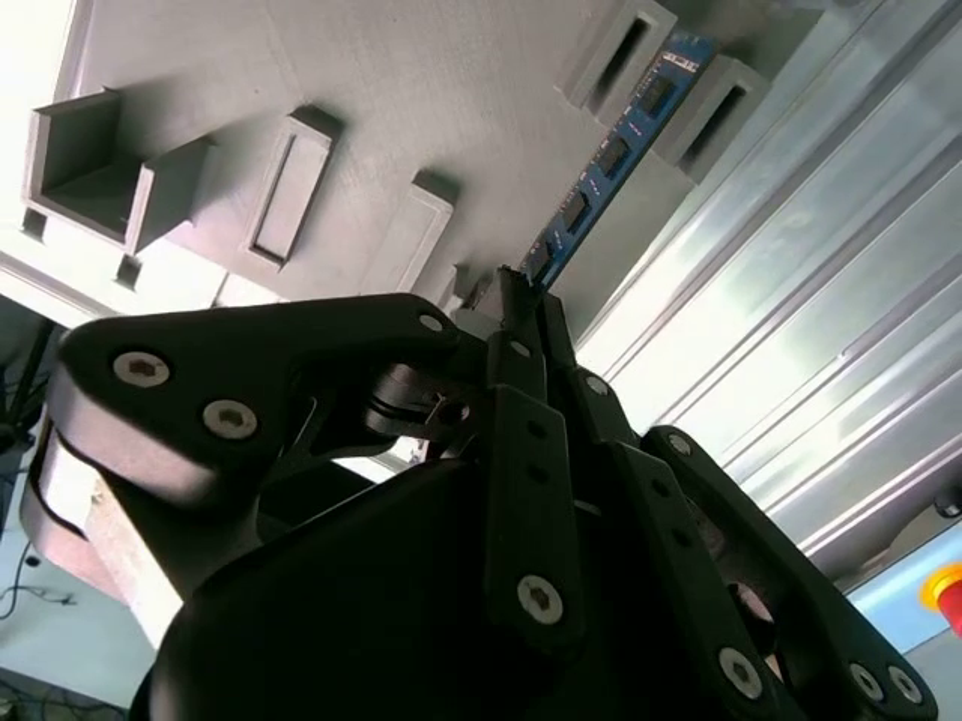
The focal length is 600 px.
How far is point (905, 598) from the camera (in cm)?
27.5
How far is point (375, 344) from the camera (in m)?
0.10
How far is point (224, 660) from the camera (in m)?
0.05
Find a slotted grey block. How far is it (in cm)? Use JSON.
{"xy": [308, 134], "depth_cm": 20.1}
